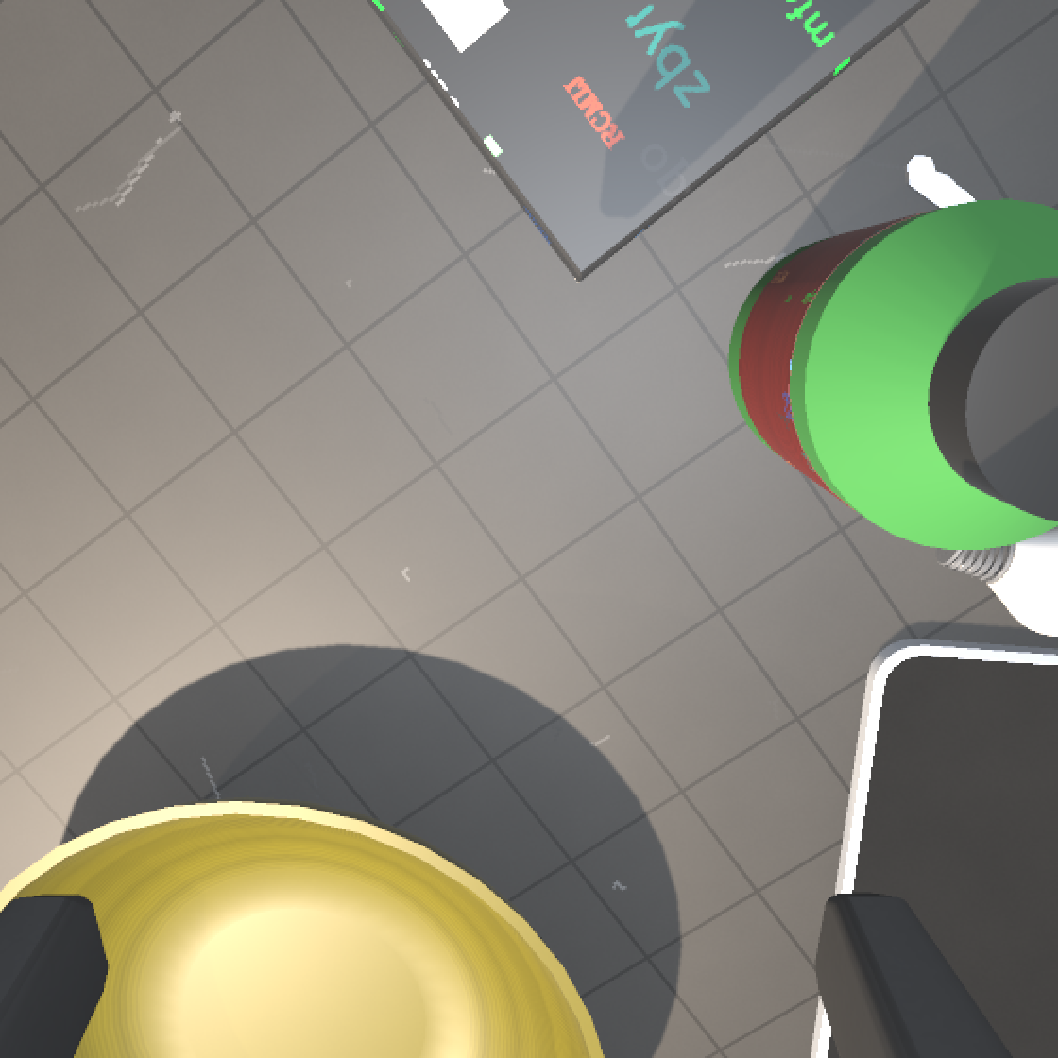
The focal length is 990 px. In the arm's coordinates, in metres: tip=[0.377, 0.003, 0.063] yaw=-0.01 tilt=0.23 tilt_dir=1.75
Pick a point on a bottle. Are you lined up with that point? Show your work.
Bottle: at (915, 371)
Going straight down, the gripper lands at: (527, 547)
Error right in the image ≈ 0.057 m
Error up in the image ≈ 0.049 m
Image right, in the arm's axes = (cos(yaw), sin(yaw)) = (cos(-0.01), sin(-0.01)) = (1.000, -0.010)
Image up, in the arm's axes = (-sin(yaw), cos(yaw)) = (0.010, 1.000)
Move = error right × image right + error up × image up = 0.057 × (1.000, -0.010) + 0.049 × (0.010, 1.000) = (0.057, 0.048) m
Target = tip + move = (0.377, 0.003) + (0.057, 0.048) = (0.434, 0.051) m
Distance to move = √(0.057² + 0.048²) = 0.075 m
Lined up (within 0.02 m)? 0.075 ≥ 0.02, so no
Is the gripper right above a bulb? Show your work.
Bulb: at (1017, 577)
Going straight down, the gripper lands at: (527, 547)
Error right in the image ≈ 0.108 m
Error up in the image ≈ -0.001 m
Image right, in the arm's axes = (cos(yaw), sin(yaw)) = (cos(-0.01), sin(-0.01)) = (1.000, -0.010)
Image up, in the arm's axes = (-sin(yaw), cos(yaw)) = (0.010, 1.000)
Move = error right × image right + error up × image up = 0.108 × (1.000, -0.010) + (-0.001) × (0.010, 1.000) = (0.108, -0.002) m
Target = tip + move = (0.377, 0.003) + (0.108, -0.002) = (0.485, 0.001) m
Distance to move = √(0.108² + (-0.002)²) = 0.108 m
Lined up (within 0.02 m)? 0.108 ≥ 0.02, so no
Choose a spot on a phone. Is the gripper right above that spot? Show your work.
Phone: at (964, 820)
Going straight down, the gripper lands at: (527, 547)
Error right in the image ≈ 0.107 m
Error up in the image ≈ -0.065 m
Image right, in the arm's axes = (cos(yaw), sin(yaw)) = (cos(-0.01), sin(-0.01)) = (1.000, -0.010)
Image up, in the arm's axes = (-sin(yaw), cos(yaw)) = (0.010, 1.000)
Move = error right × image right + error up × image up = 0.107 × (1.000, -0.010) + (-0.065) × (0.010, 1.000) = (0.106, -0.066) m
Target = tip + move = (0.377, 0.003) + (0.106, -0.066) = (0.483, -0.063) m
Distance to move = √(0.106² + (-0.066)²) = 0.125 m
Lined up (within 0.02 m)? 0.125 ≥ 0.02, so no
